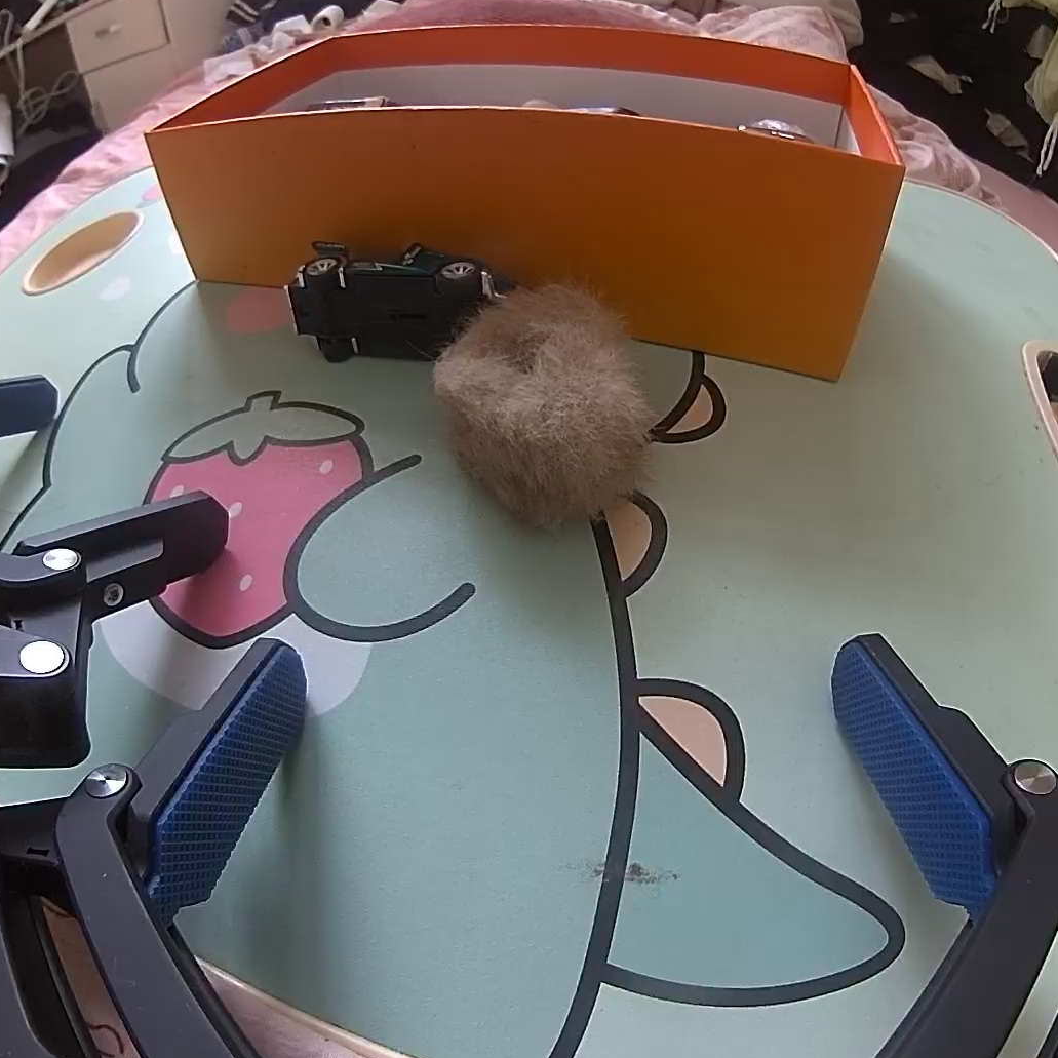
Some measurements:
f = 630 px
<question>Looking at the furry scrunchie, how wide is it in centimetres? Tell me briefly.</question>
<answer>Approximately 4.2 centimetres.</answer>
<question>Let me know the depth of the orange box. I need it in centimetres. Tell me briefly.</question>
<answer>Around 14.5 centimetres.</answer>
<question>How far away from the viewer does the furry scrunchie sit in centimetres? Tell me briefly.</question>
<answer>Roughly 11.9 centimetres from the viewpoint.</answer>
